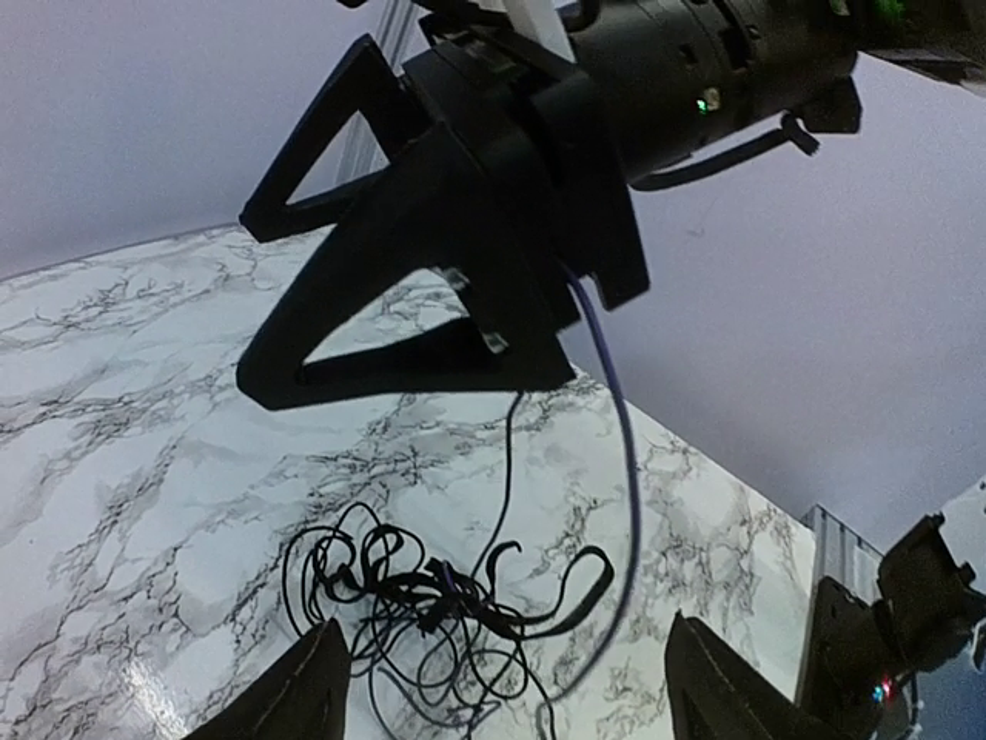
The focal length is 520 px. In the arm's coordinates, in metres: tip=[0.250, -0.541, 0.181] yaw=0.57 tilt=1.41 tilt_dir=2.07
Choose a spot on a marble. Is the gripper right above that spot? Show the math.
Marble: pixel (156, 494)
Spot straight below the gripper: below the image
Gap right in the image ≈ -0.155 m
Gap up in the image ≈ 0.125 m
Image right, in the arm's axes = (cos(yaw), sin(yaw)) = (cos(0.57), sin(0.57)) = (0.842, 0.540)
Image up, in the arm's axes = (-sin(yaw), cos(yaw)) = (-0.540, 0.842)
Move = gap right · image right + gap up · image up = -0.155 · (0.842, 0.540) + 0.125 · (-0.540, 0.842) = (-0.198, 0.022) m
New position = tip + move = (0.250, -0.541) + (-0.198, 0.022) = (0.052, -0.519) m
Distance to move = √((-0.198)² + 0.022²) = 0.199 m
Lined up (within 0.02 m)? 0.199 ≥ 0.02, so no
